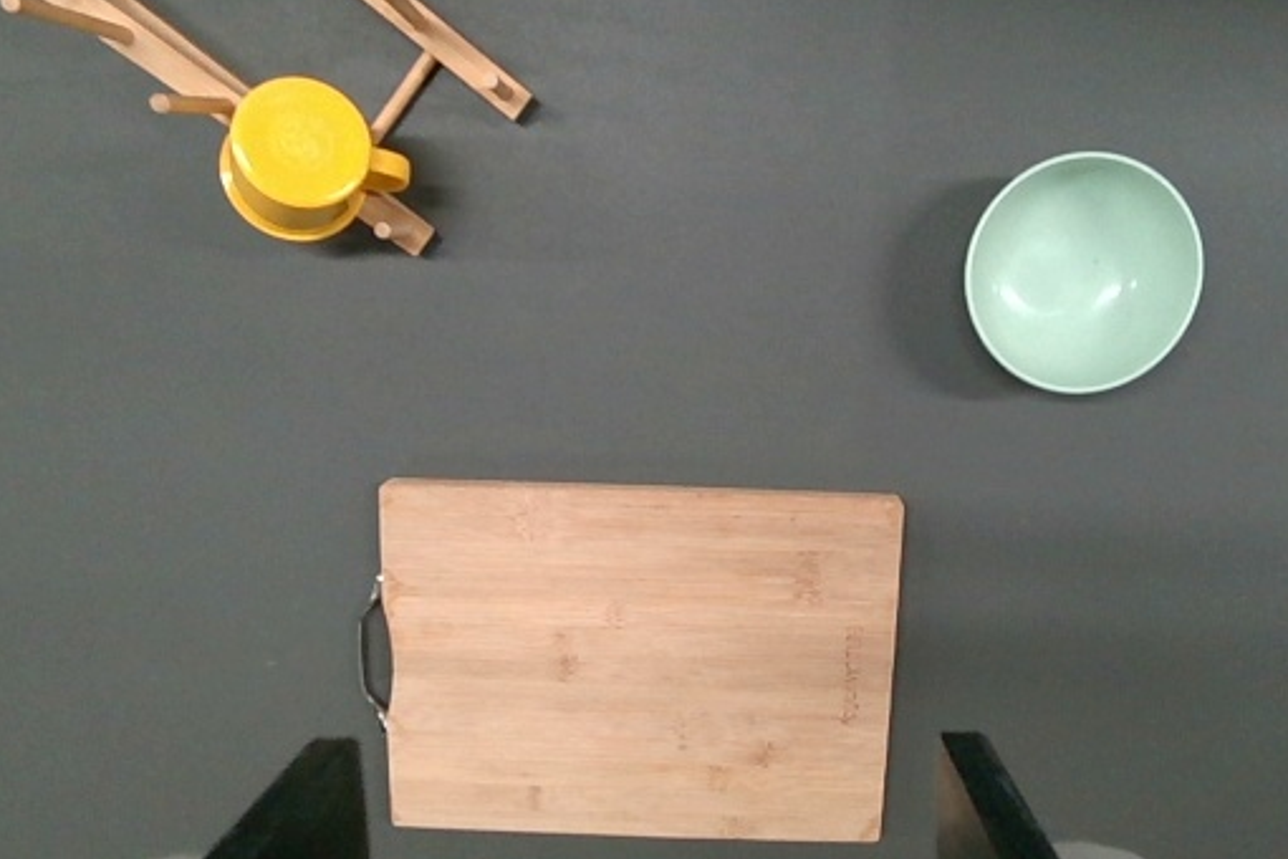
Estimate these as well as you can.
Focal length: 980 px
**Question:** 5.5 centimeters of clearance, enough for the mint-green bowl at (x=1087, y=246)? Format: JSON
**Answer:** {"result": false}

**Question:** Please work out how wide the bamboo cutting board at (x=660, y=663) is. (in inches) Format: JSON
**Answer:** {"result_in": 12.7}

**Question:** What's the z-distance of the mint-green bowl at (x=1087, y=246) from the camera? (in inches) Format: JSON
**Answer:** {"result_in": 23.1}

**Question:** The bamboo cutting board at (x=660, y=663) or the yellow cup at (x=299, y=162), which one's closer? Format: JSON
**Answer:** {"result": "yellow cup"}

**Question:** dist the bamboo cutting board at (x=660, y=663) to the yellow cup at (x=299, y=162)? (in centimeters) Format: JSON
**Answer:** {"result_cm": 36.4}

